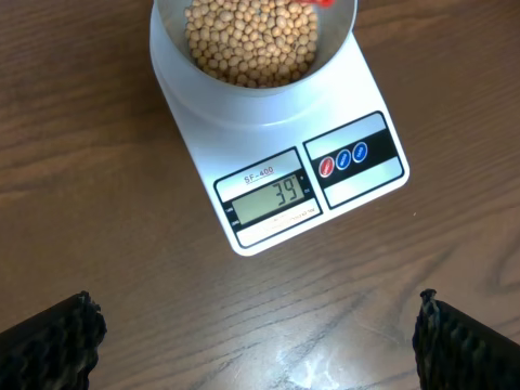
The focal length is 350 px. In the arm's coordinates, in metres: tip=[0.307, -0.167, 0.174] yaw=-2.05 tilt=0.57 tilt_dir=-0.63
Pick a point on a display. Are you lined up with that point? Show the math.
Display: pixel (282, 193)
Spot straight below the gripper: (238, 262)
Gap right in the picture ≈ 0.031 m
Gap up in the picture ≈ 0.053 m
Picture right, in the arm's axes = (cos(yaw), sin(yaw)) = (cos(-2.05), sin(-2.05)) = (-0.461, -0.887)
Picture up, in the arm's axes = (-sin(yaw), cos(yaw)) = (0.887, -0.461)
Move = gap right × picture right + gap up × picture up = 0.031 × (-0.461, -0.887) + 0.053 × (0.887, -0.461) = (0.033, -0.052) m
Target = tip + move = (0.307, -0.167) + (0.033, -0.052) = (0.340, -0.219) m
Distance to move = √(0.033² + (-0.052)²) = 0.062 m
Lined up (within 0.02 m)? 0.062 ≥ 0.02, so no
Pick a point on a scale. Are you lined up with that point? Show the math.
Scale: pixel (296, 151)
Spot straight below the gripper: (238, 262)
Gap right in the picture ≈ 0.041 m
Gap up in the picture ≈ 0.084 m
Picture right, in the arm's axes = (cos(yaw), sin(yaw)) = (cos(-2.05), sin(-2.05)) = (-0.461, -0.887)
Picture up, in the arm's axes = (-sin(yaw), cos(yaw)) = (0.887, -0.461)
Move = gap right × picture right + gap up × picture up = 0.041 × (-0.461, -0.887) + 0.084 × (0.887, -0.461) = (0.056, -0.075) m
Target = tip + move = (0.307, -0.167) + (0.056, -0.075) = (0.363, -0.242) m
Distance to move = √(0.056² + (-0.075)²) = 0.094 m
Lined up (within 0.02 m)? 0.094 ≥ 0.02, so no
